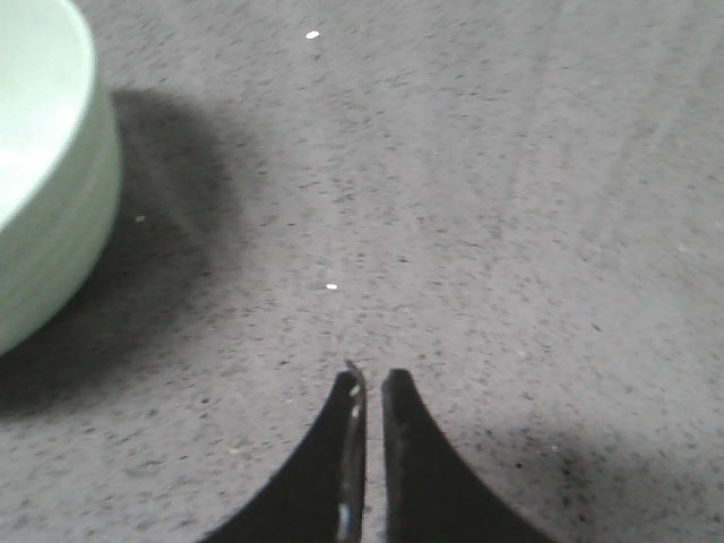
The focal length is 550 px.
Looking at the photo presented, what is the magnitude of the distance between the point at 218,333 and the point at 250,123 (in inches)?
5.21

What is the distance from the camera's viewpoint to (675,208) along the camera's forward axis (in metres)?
0.28

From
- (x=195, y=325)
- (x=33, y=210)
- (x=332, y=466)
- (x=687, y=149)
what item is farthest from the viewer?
(x=687, y=149)

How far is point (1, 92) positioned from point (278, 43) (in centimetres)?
16.1

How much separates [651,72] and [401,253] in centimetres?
19.5

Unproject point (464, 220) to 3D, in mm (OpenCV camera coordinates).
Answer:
(49, -20, 277)

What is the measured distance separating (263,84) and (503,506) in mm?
313

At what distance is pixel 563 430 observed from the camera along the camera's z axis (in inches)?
8.68

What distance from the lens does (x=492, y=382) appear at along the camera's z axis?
9.14 inches

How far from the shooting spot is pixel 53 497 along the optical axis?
21.5 cm

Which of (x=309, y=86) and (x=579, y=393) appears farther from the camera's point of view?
(x=309, y=86)

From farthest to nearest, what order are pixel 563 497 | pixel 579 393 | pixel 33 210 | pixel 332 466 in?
pixel 579 393, pixel 563 497, pixel 33 210, pixel 332 466

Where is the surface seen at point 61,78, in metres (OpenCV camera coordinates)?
(-0.135, -0.080, 0.248)

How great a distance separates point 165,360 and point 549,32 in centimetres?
29.9

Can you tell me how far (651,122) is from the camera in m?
0.31

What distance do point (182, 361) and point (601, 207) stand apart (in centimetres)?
21.3

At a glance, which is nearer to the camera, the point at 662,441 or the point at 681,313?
the point at 662,441

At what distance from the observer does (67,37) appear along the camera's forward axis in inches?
8.75

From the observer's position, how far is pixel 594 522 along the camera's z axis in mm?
203

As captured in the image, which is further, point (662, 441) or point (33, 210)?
point (662, 441)

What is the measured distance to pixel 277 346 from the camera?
0.24 meters

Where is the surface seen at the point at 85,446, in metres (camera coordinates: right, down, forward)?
(-0.113, 0.075, 0.225)

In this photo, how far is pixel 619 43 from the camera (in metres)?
0.35
